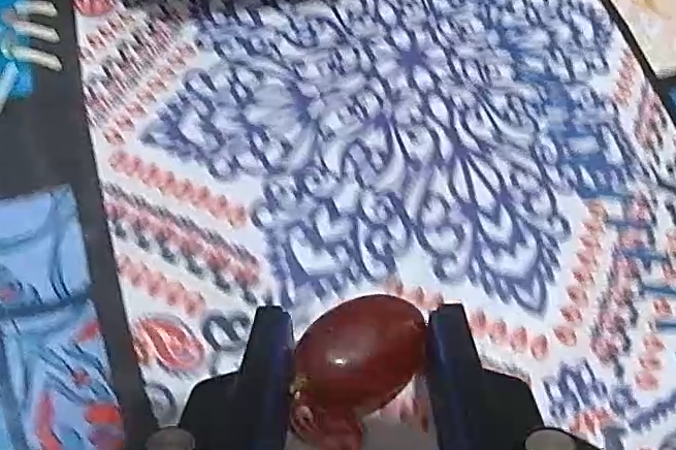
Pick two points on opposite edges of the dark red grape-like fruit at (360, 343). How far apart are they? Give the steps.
True size: about 2.3 cm
Opposite edges: (353, 412), (365, 296)
Size in pixels = sqrt((365 - 353)^2 + (412 - 296)^2) = 117 px
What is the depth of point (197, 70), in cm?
17.1
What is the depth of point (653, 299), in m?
0.15
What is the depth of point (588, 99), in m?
0.18
